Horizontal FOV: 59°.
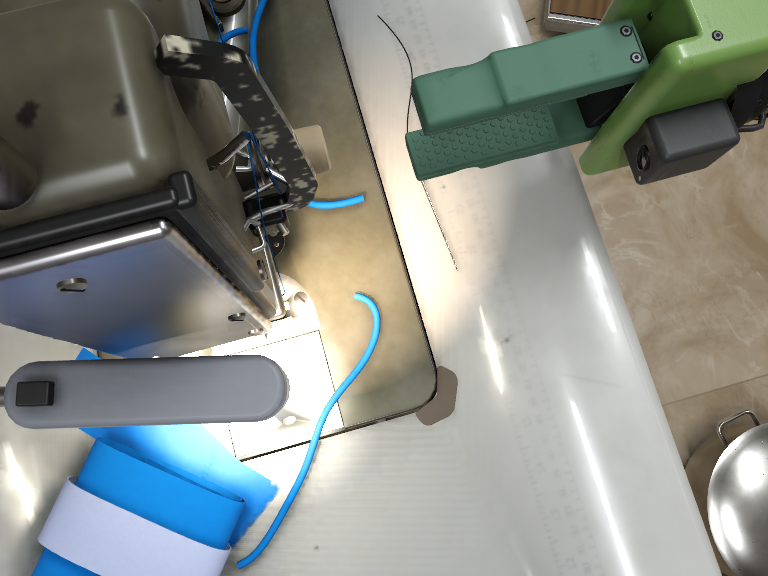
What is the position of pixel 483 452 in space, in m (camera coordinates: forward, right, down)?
(0.371, 0.054, 0.090)

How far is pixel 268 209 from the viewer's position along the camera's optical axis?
0.273 metres

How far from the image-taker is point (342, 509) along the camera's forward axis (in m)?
0.364

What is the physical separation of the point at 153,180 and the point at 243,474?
242mm

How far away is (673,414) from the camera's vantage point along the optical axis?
1129 mm

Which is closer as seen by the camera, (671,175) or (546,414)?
(671,175)

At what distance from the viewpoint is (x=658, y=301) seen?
1.167 meters

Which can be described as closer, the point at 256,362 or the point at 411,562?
the point at 256,362

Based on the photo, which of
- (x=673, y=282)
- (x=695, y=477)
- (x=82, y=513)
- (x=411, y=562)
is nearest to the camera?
(x=82, y=513)

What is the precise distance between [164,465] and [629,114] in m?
0.286

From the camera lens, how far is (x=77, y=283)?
0.169 metres

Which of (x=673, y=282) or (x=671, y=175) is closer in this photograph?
(x=671, y=175)

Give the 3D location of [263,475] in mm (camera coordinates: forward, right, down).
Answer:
(367, -65, 101)

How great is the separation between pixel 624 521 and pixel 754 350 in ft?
3.056

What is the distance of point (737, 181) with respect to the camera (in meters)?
1.212

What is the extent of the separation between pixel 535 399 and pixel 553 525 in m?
0.067

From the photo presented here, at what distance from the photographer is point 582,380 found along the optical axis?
1.246 ft

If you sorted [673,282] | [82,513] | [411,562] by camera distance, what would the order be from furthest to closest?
[673,282], [411,562], [82,513]

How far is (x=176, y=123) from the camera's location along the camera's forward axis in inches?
6.73

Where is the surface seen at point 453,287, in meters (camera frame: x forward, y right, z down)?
(0.389, 0.040, 0.000)

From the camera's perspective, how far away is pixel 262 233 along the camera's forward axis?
0.269 m

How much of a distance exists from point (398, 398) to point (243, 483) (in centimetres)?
9.5

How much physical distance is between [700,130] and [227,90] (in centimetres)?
20.0
